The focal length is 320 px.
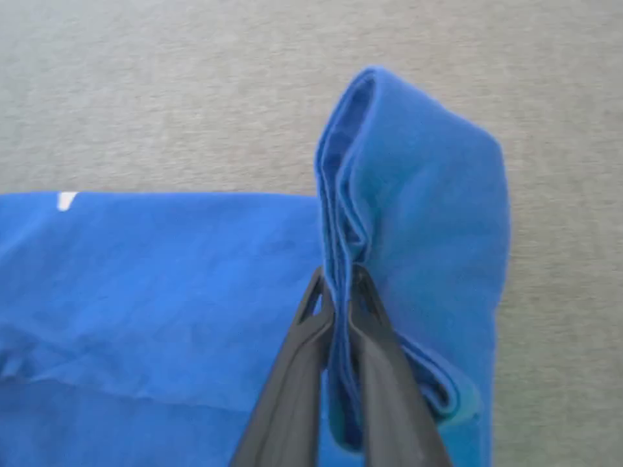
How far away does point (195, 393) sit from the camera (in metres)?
0.130

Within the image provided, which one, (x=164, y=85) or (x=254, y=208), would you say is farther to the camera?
(x=164, y=85)

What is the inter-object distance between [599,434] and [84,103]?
13.05 inches

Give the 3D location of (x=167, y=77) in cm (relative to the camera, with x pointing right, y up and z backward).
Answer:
(-9.3, 10.1, -21.1)

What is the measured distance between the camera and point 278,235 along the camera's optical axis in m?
0.145

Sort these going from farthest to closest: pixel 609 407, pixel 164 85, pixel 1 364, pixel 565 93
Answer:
pixel 164 85 > pixel 565 93 > pixel 1 364 > pixel 609 407

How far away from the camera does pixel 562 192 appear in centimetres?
14.6

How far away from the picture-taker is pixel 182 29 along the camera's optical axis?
0.752 feet

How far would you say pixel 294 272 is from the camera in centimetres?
13.5

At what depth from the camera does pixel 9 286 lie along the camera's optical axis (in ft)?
0.488

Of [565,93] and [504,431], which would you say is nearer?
[504,431]

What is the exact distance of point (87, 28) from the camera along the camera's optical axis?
253 millimetres

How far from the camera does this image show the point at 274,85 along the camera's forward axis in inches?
7.59

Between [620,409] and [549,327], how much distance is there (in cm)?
4.3

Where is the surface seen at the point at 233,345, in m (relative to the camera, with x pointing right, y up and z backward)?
(-0.031, -0.045, -0.130)

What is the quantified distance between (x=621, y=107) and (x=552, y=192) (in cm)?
7.5

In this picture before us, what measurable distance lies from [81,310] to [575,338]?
0.214m

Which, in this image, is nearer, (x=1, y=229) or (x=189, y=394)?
(x=189, y=394)

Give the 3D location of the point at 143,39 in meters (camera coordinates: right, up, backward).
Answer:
(-0.120, 0.138, -0.233)

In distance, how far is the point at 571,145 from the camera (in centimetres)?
15.3

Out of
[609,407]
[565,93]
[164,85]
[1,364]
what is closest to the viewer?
[609,407]

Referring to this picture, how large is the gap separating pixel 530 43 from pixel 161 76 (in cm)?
23.4
